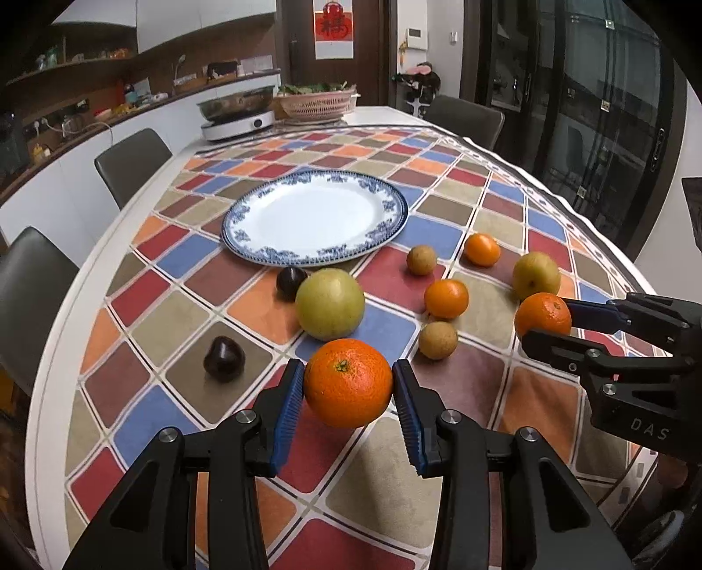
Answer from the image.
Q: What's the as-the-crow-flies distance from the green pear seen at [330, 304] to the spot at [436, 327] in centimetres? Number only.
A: 7.1
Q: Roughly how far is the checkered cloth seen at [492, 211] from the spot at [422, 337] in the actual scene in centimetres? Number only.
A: 26.0
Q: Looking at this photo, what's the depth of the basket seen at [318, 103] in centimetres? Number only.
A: 62.7
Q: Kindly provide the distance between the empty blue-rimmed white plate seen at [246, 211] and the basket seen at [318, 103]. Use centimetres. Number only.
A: 55.3
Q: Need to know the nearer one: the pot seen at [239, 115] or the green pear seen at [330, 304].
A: green pear
